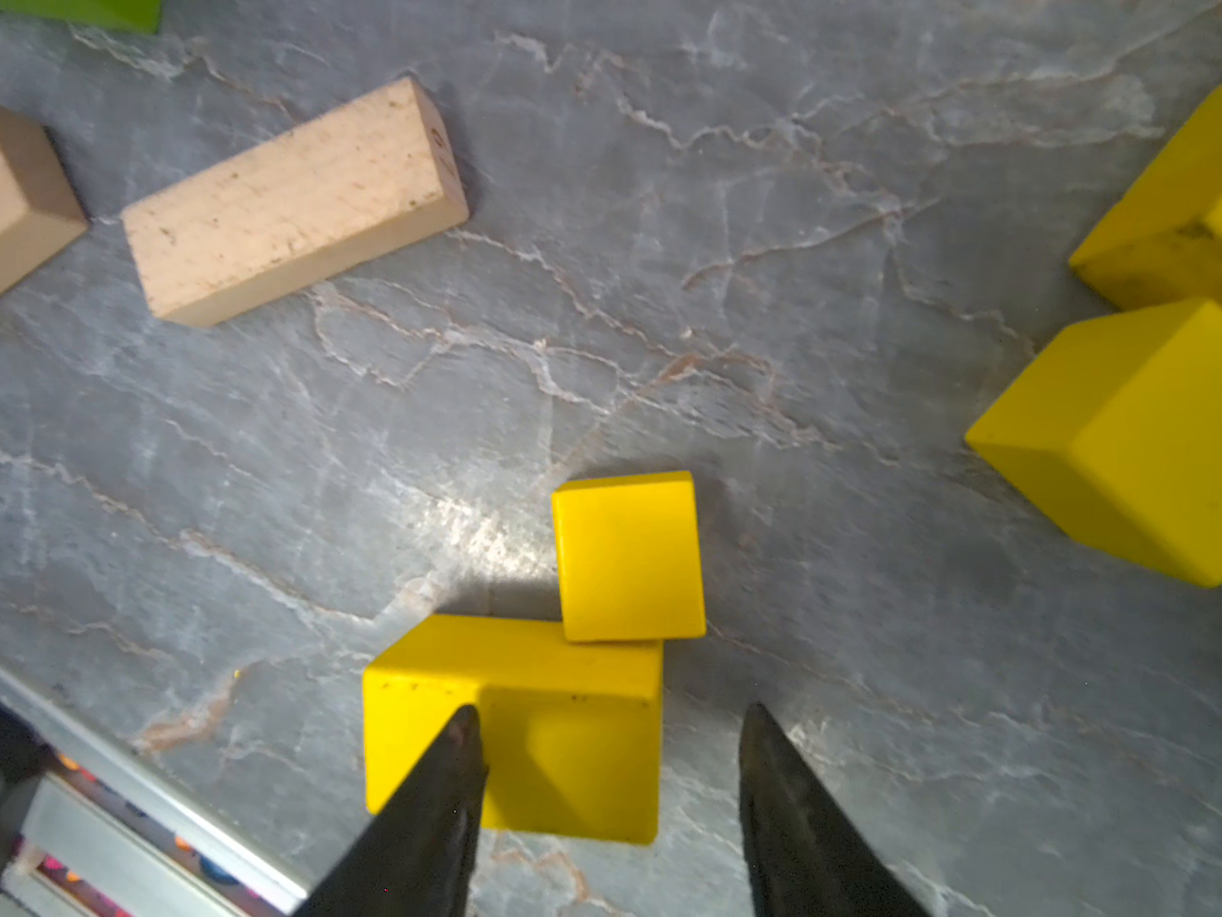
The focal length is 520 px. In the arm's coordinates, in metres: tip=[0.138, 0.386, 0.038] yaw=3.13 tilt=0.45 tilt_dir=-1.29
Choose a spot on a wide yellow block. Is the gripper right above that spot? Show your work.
Wide yellow block: at (568, 701)
Where the gripper would land: (607, 739)
Error right in the picture: about -0.007 m
Error up in the picture: about 0.009 m
Picture right, in the arm's axes = (cos(yaw), sin(yaw)) = (cos(3.13), sin(3.13)) = (-1.000, 0.012)
Picture up, in the arm's axes = (-sin(yaw), cos(yaw)) = (-0.012, -1.000)
Move = error right * picture right + error up * picture up = -0.007 * (-1.000, 0.012) + 0.009 * (-0.012, -1.000) = (0.007, -0.009) m
New position = tip + move = (0.138, 0.386) + (0.007, -0.009) = (0.145, 0.377) m
Distance to move = sqrt(0.007^2 + (-0.009)^2) = 0.011 m
Lined up (within 0.02 m)? 0.011 < 0.02, so yes
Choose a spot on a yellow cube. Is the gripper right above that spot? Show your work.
Yellow cube: at (629, 568)
Where the gripper would land: (607, 739)
Error right in the picture: about 0.003 m
Error up in the picture: about 0.028 m
Picture right, in the arm's axes = (cos(yaw), sin(yaw)) = (cos(3.13), sin(3.13)) = (-1.000, 0.012)
Picture up, in the arm's axes = (-sin(yaw), cos(yaw)) = (-0.012, -1.000)
Move = error right * picture right + error up * picture up = 0.003 * (-1.000, 0.012) + 0.028 * (-0.012, -1.000) = (-0.003, -0.028) m
New position = tip + move = (0.138, 0.386) + (-0.003, -0.028) = (0.135, 0.358) m
Distance to move = sqrt((-0.003)^2 + (-0.028)^2) = 0.028 m
Lined up (within 0.02 m)? 0.028 >= 0.02, so no
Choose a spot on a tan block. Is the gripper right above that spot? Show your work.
Tan block: at (344, 189)
Where the gripper would land: (607, 739)
Error right in the picture: about -0.058 m
Error up in the picture: about 0.101 m
Picture right, in the arm's axes = (cos(yaw), sin(yaw)) = (cos(3.13), sin(3.13)) = (-1.000, 0.012)
Picture up, in the arm's axes = (-sin(yaw), cos(yaw)) = (-0.012, -1.000)
Move = error right * picture right + error up * picture up = -0.058 * (-1.000, 0.012) + 0.101 * (-0.012, -1.000) = (0.057, -0.102) m
New position = tip + move = (0.138, 0.386) + (0.057, -0.102) = (0.195, 0.284) m
Distance to move = sqrt(0.057^2 + (-0.102)^2) = 0.117 m
Lined up (within 0.02 m)? 0.117 >= 0.02, so no
